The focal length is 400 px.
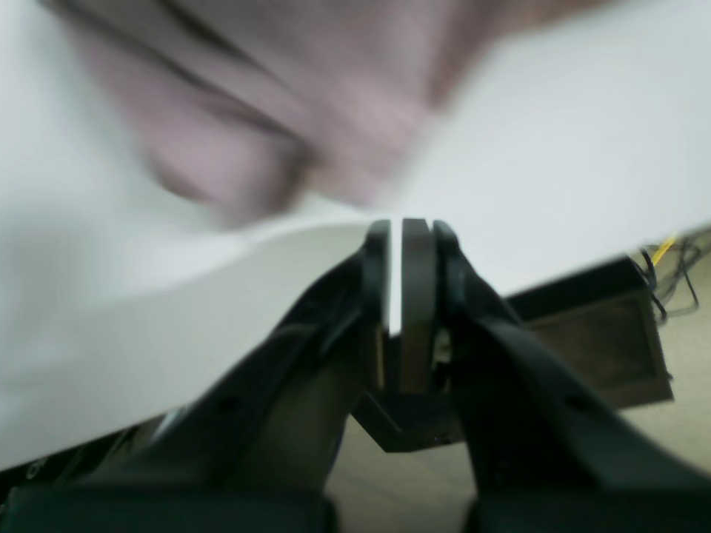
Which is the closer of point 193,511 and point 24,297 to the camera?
point 193,511

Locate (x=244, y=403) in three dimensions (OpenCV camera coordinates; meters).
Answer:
(-0.017, 0.021, 0.065)

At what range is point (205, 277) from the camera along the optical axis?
154 millimetres

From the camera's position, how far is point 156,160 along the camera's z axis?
0.425ft

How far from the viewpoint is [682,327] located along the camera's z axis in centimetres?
91.6

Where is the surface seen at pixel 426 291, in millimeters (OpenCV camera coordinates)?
(16, 6, 89)

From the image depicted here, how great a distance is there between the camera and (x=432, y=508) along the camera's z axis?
1718mm

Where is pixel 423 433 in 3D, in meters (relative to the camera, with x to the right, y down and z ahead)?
(0.110, 0.269, 0.636)

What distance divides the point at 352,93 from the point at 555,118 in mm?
54

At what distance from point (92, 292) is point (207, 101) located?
100 millimetres

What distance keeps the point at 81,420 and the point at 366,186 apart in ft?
0.713

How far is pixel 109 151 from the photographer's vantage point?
0.132m

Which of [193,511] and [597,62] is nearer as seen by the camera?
[193,511]

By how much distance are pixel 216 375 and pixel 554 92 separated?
171mm

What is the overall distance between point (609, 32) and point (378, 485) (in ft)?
6.169

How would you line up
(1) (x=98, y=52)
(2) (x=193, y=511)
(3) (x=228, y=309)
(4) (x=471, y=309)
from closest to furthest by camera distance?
(2) (x=193, y=511)
(4) (x=471, y=309)
(1) (x=98, y=52)
(3) (x=228, y=309)

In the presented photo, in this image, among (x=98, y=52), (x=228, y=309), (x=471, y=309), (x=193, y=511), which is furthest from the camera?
(x=228, y=309)

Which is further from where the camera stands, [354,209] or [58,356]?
[58,356]

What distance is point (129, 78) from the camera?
0.384 ft

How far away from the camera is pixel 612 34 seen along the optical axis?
0.087 metres

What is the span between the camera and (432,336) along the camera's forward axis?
0.089 m

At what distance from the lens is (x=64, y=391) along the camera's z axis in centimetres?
22.1

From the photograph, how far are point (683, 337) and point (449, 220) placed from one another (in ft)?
3.815
